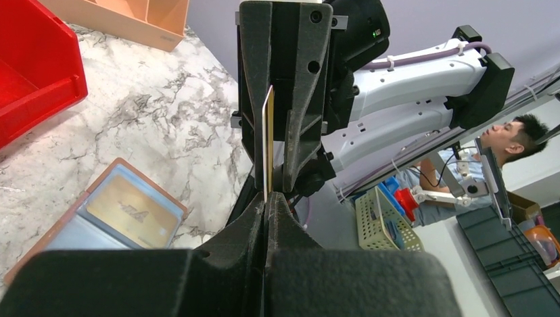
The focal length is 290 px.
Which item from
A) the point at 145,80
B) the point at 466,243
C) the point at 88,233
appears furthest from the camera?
the point at 466,243

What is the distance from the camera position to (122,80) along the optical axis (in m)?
0.41

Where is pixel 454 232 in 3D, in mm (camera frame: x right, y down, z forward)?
(1694, 721, 2795)

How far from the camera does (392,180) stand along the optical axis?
103.9cm

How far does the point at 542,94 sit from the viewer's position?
622 millimetres

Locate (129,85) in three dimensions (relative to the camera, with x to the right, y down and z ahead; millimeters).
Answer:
(-216, -105, 420)

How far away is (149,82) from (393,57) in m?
0.36

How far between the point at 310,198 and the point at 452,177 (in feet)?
1.27

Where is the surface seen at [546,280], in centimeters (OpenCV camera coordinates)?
(202.5, 92.4, 218.0)

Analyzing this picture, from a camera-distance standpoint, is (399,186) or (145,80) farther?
(399,186)

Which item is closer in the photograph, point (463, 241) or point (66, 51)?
point (66, 51)

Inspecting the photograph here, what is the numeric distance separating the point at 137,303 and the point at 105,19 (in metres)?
0.50

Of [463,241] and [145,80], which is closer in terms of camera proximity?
[145,80]

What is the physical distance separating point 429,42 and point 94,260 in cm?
74.7

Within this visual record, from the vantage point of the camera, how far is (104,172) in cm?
31.8

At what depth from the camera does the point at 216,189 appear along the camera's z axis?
1.488 feet

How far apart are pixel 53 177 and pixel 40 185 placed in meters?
0.01

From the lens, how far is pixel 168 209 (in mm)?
347

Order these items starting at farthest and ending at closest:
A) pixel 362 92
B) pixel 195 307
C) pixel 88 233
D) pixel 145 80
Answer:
pixel 145 80 > pixel 362 92 > pixel 88 233 > pixel 195 307

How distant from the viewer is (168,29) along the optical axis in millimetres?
537

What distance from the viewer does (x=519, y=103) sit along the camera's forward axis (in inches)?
25.02

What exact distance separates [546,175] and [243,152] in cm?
337.0

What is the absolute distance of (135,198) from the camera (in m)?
0.32
